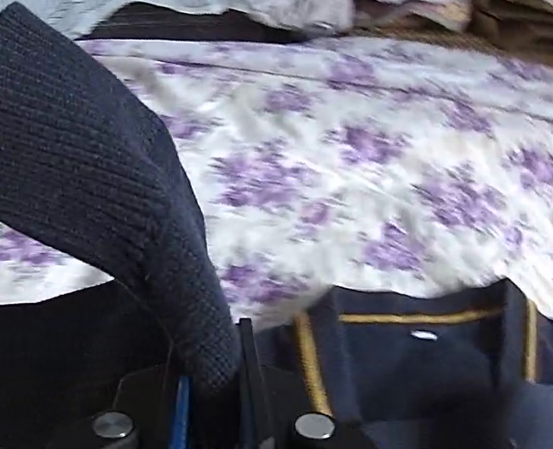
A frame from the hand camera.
Operator: Tell me the distance from the viewpoint to the surface at (390, 392). I need it in cm.
Robot: Approximately 25.4cm
Operator: Point to the purple-flowered sheet, then give the depth in cm.
Robot: (451, 173), 37.6cm
Operator: What depth does the camera see the surface at (191, 8) at, in cm?
Robot: Approximately 50.8cm
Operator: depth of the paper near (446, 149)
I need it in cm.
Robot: Paper not found
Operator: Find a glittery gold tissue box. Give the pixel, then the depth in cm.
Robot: No glittery gold tissue box in view
